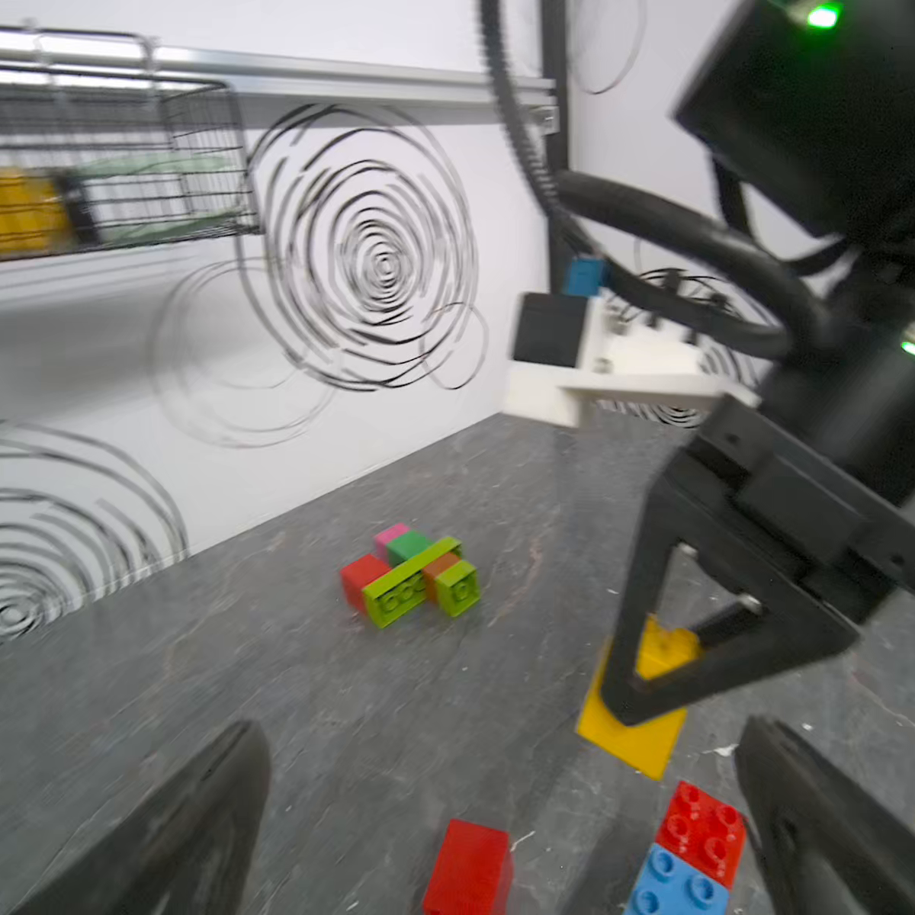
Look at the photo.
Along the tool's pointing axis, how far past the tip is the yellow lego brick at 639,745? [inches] 2.2
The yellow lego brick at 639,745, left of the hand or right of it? right
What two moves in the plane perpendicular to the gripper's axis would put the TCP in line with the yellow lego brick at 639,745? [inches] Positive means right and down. 1.9, 3.0
